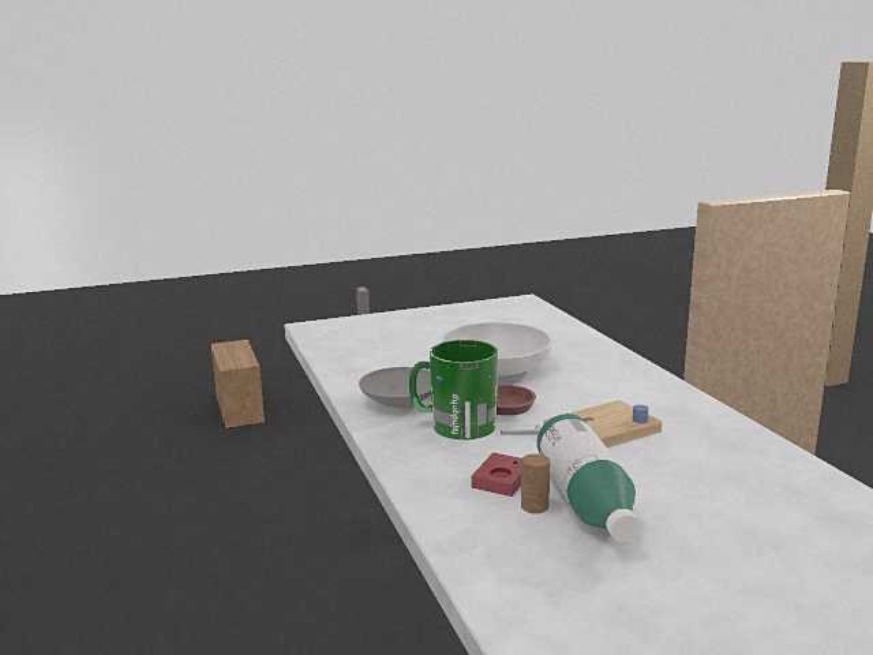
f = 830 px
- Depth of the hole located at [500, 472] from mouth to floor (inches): 0.2
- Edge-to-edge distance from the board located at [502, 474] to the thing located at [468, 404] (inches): 2.8
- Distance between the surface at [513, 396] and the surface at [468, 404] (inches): 6.2
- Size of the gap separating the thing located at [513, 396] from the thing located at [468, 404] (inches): 0.3
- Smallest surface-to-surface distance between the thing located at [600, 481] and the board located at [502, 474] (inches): 0.5
